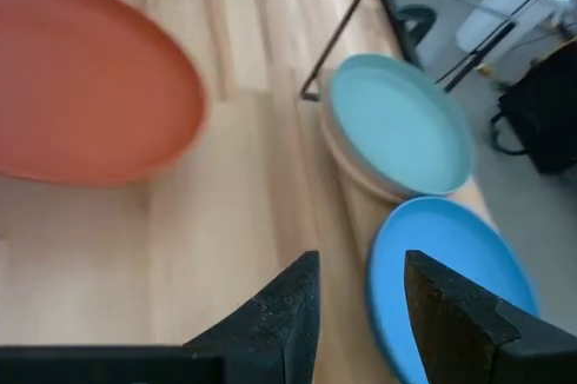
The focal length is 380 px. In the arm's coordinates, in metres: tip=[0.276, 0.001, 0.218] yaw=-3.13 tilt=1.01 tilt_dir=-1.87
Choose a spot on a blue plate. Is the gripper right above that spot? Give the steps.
Blue plate: pixel (431, 225)
Going straight down, the gripper lands at: (205, 377)
Error right in the picture ≈ 0.184 m
Error up in the picture ≈ 0.144 m
Picture right, in the arm's axes = (cos(yaw), sin(yaw)) = (cos(-3.13), sin(-3.13)) = (-1.000, -0.012)
Picture up, in the arm's axes = (-sin(yaw), cos(yaw)) = (0.012, -1.000)
Move = error right * picture right + error up * picture up = 0.184 * (-1.000, -0.012) + 0.144 * (0.012, -1.000) = (-0.182, -0.146) m
Target = tip + move = (0.276, 0.001) + (-0.182, -0.146) = (0.094, -0.145) m
Distance to move = sqrt((-0.182)^2 + (-0.146)^2) = 0.233 m
Lined up (within 0.02 m)? 0.233 >= 0.02, so no
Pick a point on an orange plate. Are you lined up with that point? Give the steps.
Orange plate: pixel (80, 96)
Going straight down, the gripper lands at: (205, 377)
Error right in the picture ≈ -0.139 m
Error up in the picture ≈ 0.179 m
Picture right, in the arm's axes = (cos(yaw), sin(yaw)) = (cos(-3.13), sin(-3.13)) = (-1.000, -0.012)
Picture up, in the arm's axes = (-sin(yaw), cos(yaw)) = (0.012, -1.000)
Move = error right * picture right + error up * picture up = -0.139 * (-1.000, -0.012) + 0.179 * (0.012, -1.000) = (0.141, -0.177) m
Target = tip + move = (0.276, 0.001) + (0.141, -0.177) = (0.417, -0.176) m
Distance to move = sqrt(0.141^2 + (-0.177)^2) = 0.226 m
Lined up (within 0.02 m)? 0.226 >= 0.02, so no
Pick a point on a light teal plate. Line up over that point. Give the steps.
Light teal plate: pixel (402, 124)
Going straight down, the gripper lands at: (205, 377)
Error right in the picture ≈ 0.172 m
Error up in the picture ≈ 0.287 m
Picture right, in the arm's axes = (cos(yaw), sin(yaw)) = (cos(-3.13), sin(-3.13)) = (-1.000, -0.012)
Picture up, in the arm's axes = (-sin(yaw), cos(yaw)) = (0.012, -1.000)
Move = error right * picture right + error up * picture up = 0.172 * (-1.000, -0.012) + 0.287 * (0.012, -1.000) = (-0.169, -0.289) m
Target = tip + move = (0.276, 0.001) + (-0.169, -0.289) = (0.107, -0.288) m
Distance to move = sqrt((-0.169)^2 + (-0.289)^2) = 0.335 m
Lined up already (within 0.02 m)? 0.335 >= 0.02, so no
